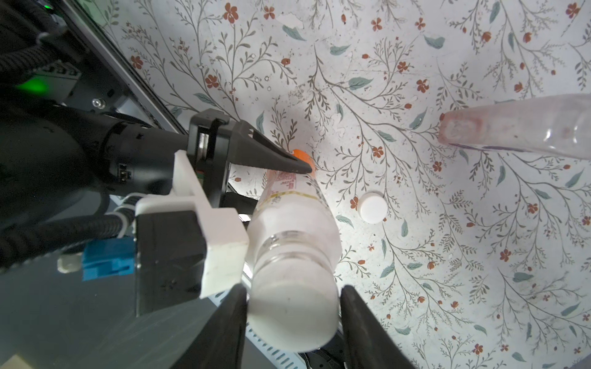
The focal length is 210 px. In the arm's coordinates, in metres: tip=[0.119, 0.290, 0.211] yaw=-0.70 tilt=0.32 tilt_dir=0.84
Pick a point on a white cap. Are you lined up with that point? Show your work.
White cap: pixel (292, 316)
Going straight down, the gripper lands at: (294, 298)
Error right in the picture ≈ 0.000 m
Error up in the picture ≈ -0.001 m
Picture right, in the arm's axes = (cos(yaw), sin(yaw)) = (cos(-0.70), sin(-0.70)) = (0.765, -0.644)
Picture up, in the arm's axes = (-sin(yaw), cos(yaw)) = (0.644, 0.765)
Move = error right · picture right + error up · picture up = 0.000 · (0.765, -0.644) + (-0.001) · (0.644, 0.765) = (-0.001, -0.001) m
Target = tip + move = (0.119, 0.290) + (-0.001, -0.001) = (0.118, 0.289) m
Distance to move = √((-0.001)² + (-0.001)²) = 0.001 m
Lined up (within 0.02 m)? 0.001 < 0.02, so yes
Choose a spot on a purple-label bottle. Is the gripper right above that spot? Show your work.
Purple-label bottle: pixel (512, 128)
Going straight down, the gripper lands at: (294, 298)
Error right in the picture ≈ 0.193 m
Error up in the picture ≈ 0.081 m
Picture right, in the arm's axes = (cos(yaw), sin(yaw)) = (cos(-0.70), sin(-0.70)) = (0.765, -0.644)
Picture up, in the arm's axes = (-sin(yaw), cos(yaw)) = (0.644, 0.765)
Move = error right · picture right + error up · picture up = 0.193 · (0.765, -0.644) + 0.081 · (0.644, 0.765) = (0.200, -0.062) m
Target = tip + move = (0.119, 0.290) + (0.200, -0.062) = (0.319, 0.228) m
Distance to move = √(0.200² + (-0.062)²) = 0.209 m
Lined up (within 0.02 m)? 0.209 ≥ 0.02, so no
